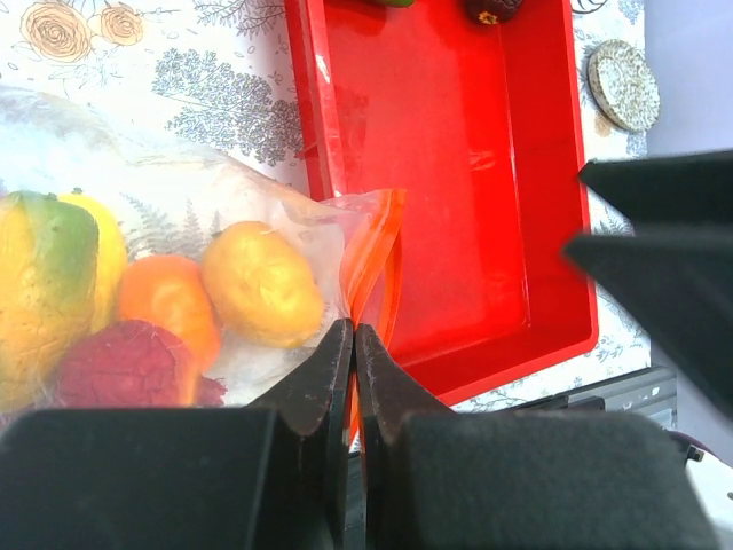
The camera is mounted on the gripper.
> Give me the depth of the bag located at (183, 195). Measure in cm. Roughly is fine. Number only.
33
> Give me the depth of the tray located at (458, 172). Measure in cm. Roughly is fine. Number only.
46
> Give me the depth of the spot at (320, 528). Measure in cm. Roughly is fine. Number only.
6
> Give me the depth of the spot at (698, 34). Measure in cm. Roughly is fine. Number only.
63
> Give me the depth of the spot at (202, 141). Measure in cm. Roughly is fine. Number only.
34
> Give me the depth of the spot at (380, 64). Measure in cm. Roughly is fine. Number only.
42
